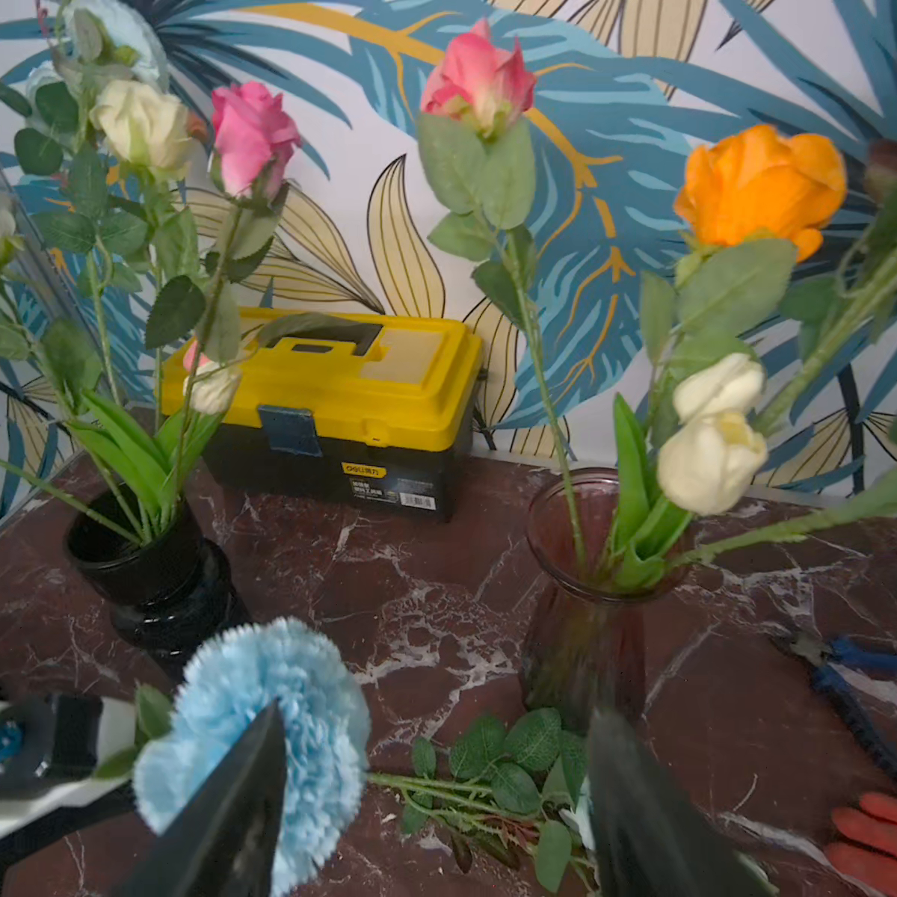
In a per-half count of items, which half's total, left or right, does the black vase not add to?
right
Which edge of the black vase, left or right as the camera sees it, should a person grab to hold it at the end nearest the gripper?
right
